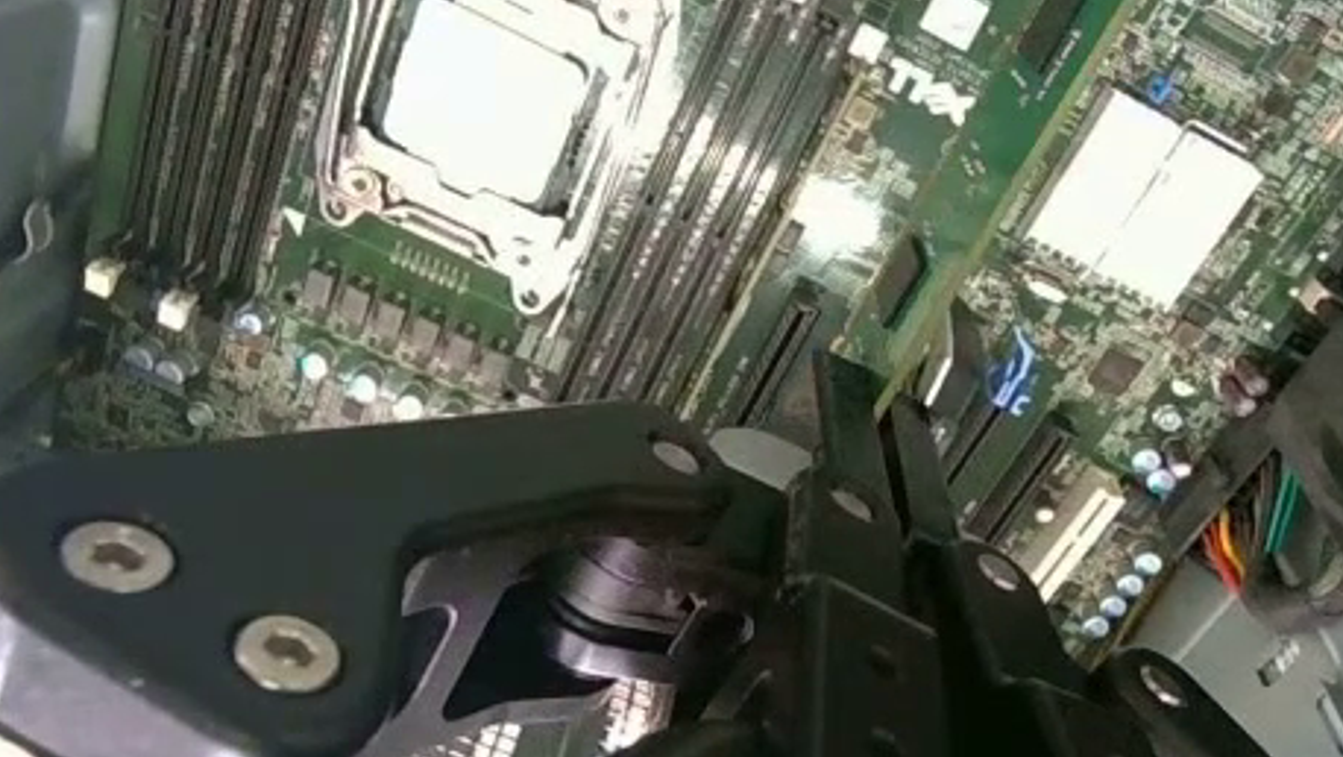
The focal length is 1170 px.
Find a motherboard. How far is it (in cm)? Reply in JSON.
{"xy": [526, 101], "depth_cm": 28.6}
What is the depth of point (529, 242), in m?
0.308
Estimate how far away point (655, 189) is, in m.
0.302
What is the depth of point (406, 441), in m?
0.099
